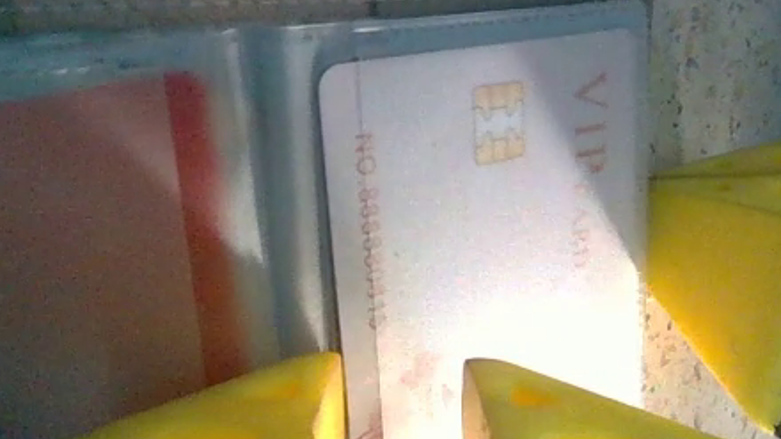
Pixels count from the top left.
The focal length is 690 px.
> In the wrist cam view, is the card holder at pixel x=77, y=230 up or down from where the gripper points, and by how much?
Options: 3.2 cm down | 3.2 cm up
3.2 cm up
> how far left right up down to get on the whitish VIP credit card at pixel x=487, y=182
Options: 1.3 cm to the right; 2.1 cm down | 1.3 cm to the right; 2.1 cm up
1.3 cm to the right; 2.1 cm up
> How far to the side of the end effector does the card holder lie?
Options: 3.4 cm to the left | 3.4 cm to the right
3.4 cm to the left
> After going 4 cm forward, am I still short of the whitish VIP credit card?
Options: No | Yes
No
> I want to know how far the card holder is from the camera.
Options: 7.2 cm | 4.3 cm
7.2 cm
